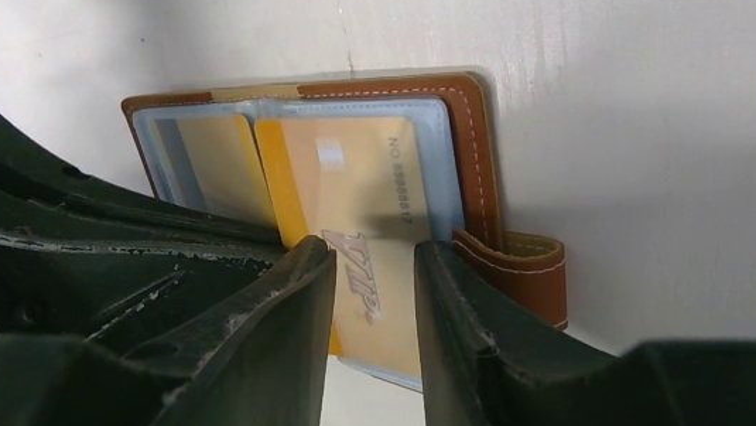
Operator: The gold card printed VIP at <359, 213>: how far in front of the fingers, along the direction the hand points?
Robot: 1.3 cm
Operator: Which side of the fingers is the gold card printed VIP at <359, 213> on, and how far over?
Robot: 0.4 cm left
